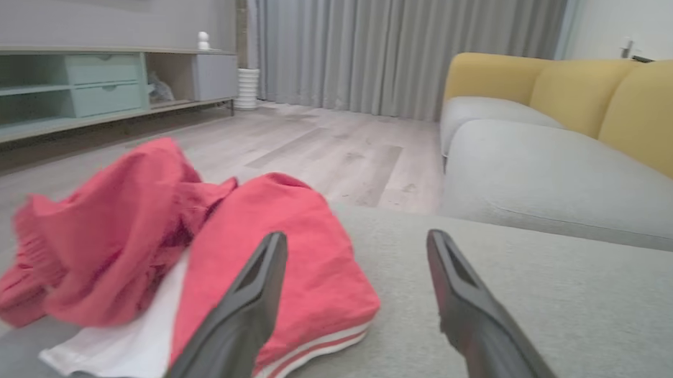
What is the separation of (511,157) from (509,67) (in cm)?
202.3

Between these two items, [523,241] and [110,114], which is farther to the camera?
[110,114]

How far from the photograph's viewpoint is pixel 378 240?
383mm

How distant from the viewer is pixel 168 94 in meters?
2.476

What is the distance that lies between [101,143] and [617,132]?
8.127 feet

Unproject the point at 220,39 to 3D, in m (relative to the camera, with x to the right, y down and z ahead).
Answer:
(-1.019, -1.313, 3.237)

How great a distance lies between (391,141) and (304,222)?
7.674 feet

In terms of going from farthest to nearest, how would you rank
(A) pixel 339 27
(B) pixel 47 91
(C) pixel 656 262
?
(A) pixel 339 27 → (B) pixel 47 91 → (C) pixel 656 262

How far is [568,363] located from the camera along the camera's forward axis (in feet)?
0.727

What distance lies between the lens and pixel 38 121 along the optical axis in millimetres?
1635

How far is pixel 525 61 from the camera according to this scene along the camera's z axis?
8.398 ft

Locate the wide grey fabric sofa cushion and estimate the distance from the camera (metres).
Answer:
(613, 313), 0.269 metres

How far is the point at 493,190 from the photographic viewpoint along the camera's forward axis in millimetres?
686

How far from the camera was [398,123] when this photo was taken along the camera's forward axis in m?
3.240

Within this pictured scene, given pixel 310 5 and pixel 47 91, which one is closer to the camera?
pixel 47 91

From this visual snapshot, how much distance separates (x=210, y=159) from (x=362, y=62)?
89.38 inches

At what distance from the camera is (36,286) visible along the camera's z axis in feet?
0.900

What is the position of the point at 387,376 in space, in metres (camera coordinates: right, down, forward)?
(0.033, 0.120, 0.213)
